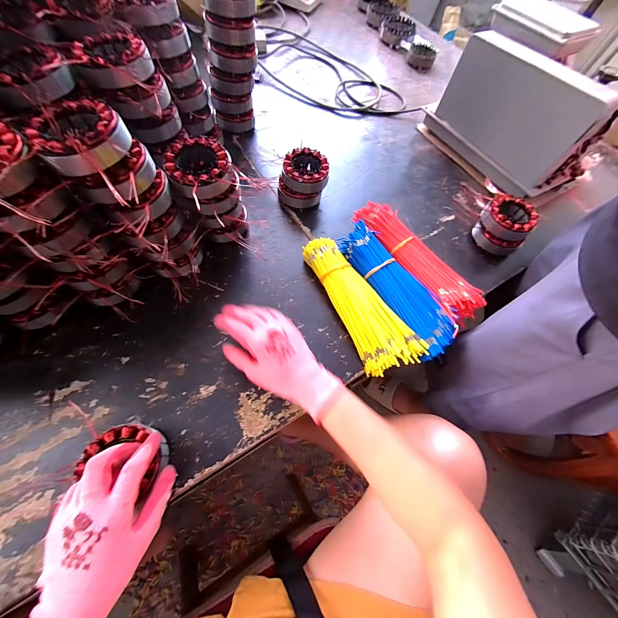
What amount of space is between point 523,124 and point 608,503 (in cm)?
94.8

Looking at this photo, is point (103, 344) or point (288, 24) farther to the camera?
point (288, 24)

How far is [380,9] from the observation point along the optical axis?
940mm

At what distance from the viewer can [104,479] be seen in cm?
25.9

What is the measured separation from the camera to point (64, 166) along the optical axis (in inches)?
10.79

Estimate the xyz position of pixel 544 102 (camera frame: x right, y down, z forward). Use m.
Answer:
(0.425, -0.374, 0.500)

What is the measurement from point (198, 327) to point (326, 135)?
0.557m

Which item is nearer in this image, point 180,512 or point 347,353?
point 347,353

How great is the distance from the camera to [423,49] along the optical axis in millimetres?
845

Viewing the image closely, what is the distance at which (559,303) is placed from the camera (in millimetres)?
294

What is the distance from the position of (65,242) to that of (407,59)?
1069mm

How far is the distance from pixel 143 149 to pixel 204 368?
28.5cm

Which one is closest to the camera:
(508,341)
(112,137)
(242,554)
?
(112,137)

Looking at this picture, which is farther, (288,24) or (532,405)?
(288,24)

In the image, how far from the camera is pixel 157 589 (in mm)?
692

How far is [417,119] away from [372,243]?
19.60 inches

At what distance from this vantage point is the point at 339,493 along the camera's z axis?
813 mm

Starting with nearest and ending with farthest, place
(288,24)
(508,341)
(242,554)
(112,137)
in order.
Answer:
(112,137), (508,341), (242,554), (288,24)

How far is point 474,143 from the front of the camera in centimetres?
63.0

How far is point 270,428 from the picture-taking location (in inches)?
14.46

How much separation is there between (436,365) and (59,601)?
0.548 metres

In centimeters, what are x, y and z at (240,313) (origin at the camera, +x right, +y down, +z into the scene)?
(-9.1, 0.5, 36.8)

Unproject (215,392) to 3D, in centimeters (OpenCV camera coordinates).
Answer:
(-13.0, 11.6, 38.4)
